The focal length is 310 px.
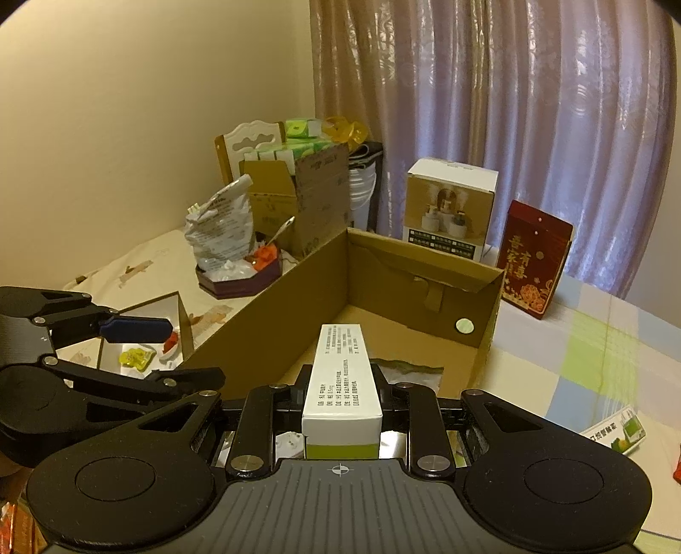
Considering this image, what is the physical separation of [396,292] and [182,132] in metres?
1.411

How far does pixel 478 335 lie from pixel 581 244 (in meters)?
1.218

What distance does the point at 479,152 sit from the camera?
1196 millimetres

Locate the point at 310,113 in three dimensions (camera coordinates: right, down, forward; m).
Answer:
(-0.178, -1.095, 1.706)

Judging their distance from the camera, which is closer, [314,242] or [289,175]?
[289,175]

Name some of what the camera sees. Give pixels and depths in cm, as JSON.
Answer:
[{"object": "open cardboard box", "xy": [273, 324], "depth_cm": 32.7}, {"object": "checked cloth", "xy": [588, 354], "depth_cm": 36.3}]

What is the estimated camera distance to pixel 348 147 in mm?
1301

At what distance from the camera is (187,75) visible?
1111 mm

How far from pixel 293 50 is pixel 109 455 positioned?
2.080 meters

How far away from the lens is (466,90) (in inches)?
42.41

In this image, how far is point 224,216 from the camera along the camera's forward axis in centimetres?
100.5

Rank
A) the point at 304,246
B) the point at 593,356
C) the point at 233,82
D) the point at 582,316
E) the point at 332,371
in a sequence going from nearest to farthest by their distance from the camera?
the point at 332,371
the point at 593,356
the point at 582,316
the point at 304,246
the point at 233,82

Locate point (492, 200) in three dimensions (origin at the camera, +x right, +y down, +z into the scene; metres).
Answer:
(0.211, -0.128, 0.388)

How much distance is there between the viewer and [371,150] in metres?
1.407

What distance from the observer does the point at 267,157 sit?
1030 millimetres

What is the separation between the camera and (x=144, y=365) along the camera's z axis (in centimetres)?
71.5

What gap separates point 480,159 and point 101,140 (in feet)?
5.475

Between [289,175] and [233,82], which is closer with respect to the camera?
[289,175]
